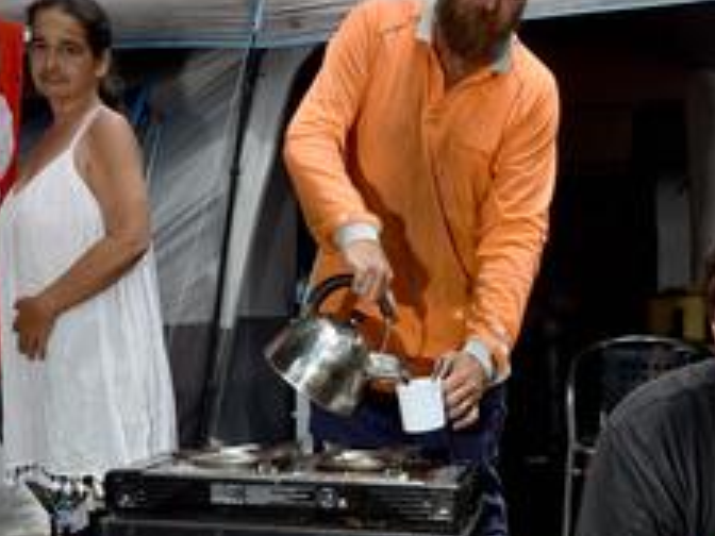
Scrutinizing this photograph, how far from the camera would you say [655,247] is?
5.90m

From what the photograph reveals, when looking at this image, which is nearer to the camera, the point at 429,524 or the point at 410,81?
the point at 429,524

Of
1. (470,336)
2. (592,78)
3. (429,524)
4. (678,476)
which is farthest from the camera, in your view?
(592,78)

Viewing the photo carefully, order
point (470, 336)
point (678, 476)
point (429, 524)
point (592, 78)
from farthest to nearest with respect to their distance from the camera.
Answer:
point (592, 78) → point (470, 336) → point (429, 524) → point (678, 476)

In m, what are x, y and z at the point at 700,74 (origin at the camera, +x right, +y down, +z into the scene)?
(1.42, -0.80, 5.30)

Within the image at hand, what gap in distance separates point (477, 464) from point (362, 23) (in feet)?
3.47

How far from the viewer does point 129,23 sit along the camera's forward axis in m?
4.29

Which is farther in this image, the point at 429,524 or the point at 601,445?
the point at 429,524

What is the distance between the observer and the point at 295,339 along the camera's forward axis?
8.23 feet

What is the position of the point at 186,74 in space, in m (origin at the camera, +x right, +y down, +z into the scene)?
(-0.58, -0.66, 4.39)

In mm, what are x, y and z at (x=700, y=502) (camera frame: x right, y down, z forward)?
(446, 305, 1670)

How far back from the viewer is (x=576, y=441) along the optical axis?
4662mm

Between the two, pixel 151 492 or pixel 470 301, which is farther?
pixel 470 301

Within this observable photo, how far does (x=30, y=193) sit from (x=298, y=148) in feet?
2.55

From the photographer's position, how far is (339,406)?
2539mm

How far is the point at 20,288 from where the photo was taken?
10.6 ft

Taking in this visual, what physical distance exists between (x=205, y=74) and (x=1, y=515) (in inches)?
66.7

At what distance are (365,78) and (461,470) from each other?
39.5 inches

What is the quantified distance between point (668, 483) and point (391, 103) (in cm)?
152

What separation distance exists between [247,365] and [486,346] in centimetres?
156

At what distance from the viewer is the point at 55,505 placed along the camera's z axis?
10.2 ft

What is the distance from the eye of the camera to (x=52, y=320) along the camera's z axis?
318cm

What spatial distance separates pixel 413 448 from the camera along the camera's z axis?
9.62ft
